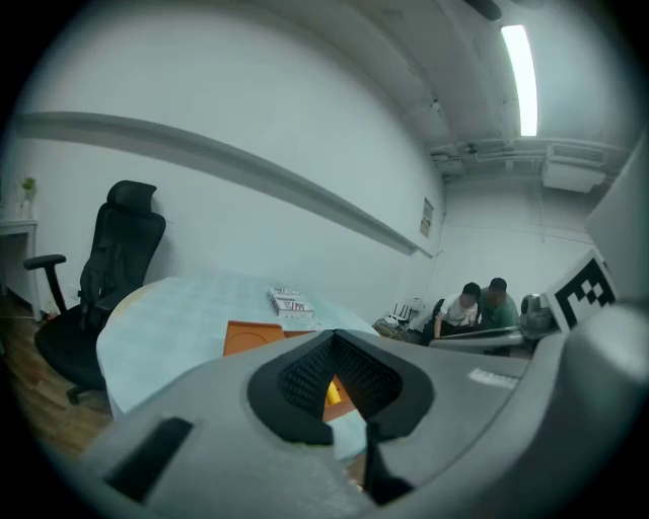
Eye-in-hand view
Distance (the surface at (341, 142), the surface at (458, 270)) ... 260.7 cm.
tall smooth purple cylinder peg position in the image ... Not visible.
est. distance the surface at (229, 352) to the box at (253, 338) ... 7.2 cm.
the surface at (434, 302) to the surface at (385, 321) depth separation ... 46.9 cm.
